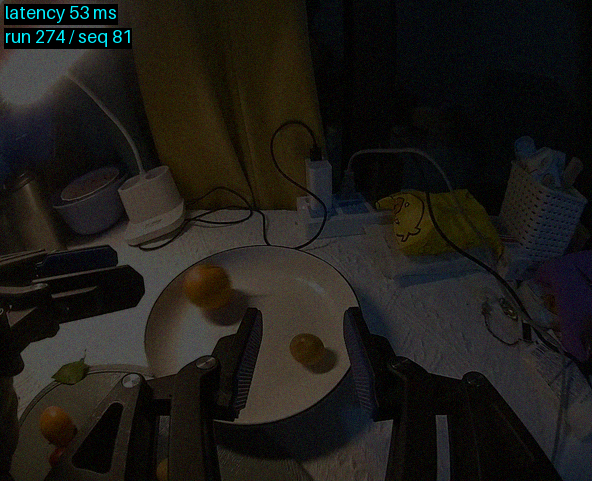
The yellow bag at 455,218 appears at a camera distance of 23.4cm.
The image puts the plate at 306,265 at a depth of 24.6cm.
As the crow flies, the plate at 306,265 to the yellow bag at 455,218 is 16.5cm.
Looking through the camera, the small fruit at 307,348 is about 17.2cm away.
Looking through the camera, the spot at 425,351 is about 18.2cm away.
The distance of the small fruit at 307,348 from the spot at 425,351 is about 10.2cm.
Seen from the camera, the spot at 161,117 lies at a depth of 30.7cm.
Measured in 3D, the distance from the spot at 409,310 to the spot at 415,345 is 3.9cm.
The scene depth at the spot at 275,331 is 20.6cm.
